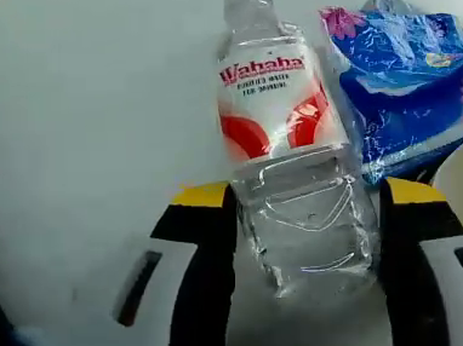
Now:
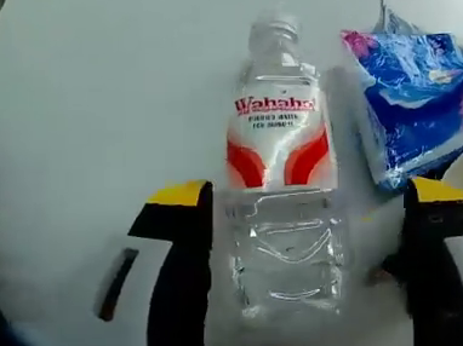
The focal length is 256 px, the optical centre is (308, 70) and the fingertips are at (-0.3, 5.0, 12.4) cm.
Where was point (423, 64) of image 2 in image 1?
[419, 46]
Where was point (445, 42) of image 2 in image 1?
[446, 24]
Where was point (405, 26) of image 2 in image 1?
[400, 5]
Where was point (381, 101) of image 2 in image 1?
[359, 88]
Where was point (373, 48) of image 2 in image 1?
[361, 27]
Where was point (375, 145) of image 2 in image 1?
[355, 134]
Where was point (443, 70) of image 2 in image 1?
[442, 53]
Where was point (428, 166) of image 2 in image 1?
[421, 158]
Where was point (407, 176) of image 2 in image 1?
[389, 171]
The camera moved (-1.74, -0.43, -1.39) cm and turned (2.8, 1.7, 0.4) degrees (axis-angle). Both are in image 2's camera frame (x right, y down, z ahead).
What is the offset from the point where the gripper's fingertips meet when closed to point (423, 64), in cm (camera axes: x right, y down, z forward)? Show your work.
Match in image 1: (419, 46)
Lens distortion: too large to triangulate
Depth ≈ 17.9 cm
Right of the camera ≈ 8.6 cm
Down from the camera ≈ -0.4 cm
Offset = (right, down, depth) - fingertips = (8.6, -0.4, 17.9) - (-0.3, 5.0, 12.4) = (8.9, -5.4, 5.5) cm
Between the fingers? no
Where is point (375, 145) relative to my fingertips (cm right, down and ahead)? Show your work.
Match in image 1: (355, 134)
Lens distortion: small
Corrected for the turn = (355, 134) rotated by (-2.8, -1.7, -0.4) degrees = (348, 147)
Shift in x = 348 - 375 = -27 px
Pixels from centre = 348 - 308 = 40 px
Depth = (focal length × move right - pixels from centre × move ahead) / shift = (256 × (-1.74) - 40 × (-1.39)) / (-27) = (-445.44 - (-55.6)) / (-27) = -389.84 / (-27) = 14.4 cm
Right of the camera ≈ 4.0 cm
Down from the camera ≈ 4.5 cm
Offset = (right, down, depth) - fingertips = (4.0, 4.5, 14.4) - (-0.3, 5.0, 12.4) = (4.3, -0.5, 2.0) cm
Between the fingers? no
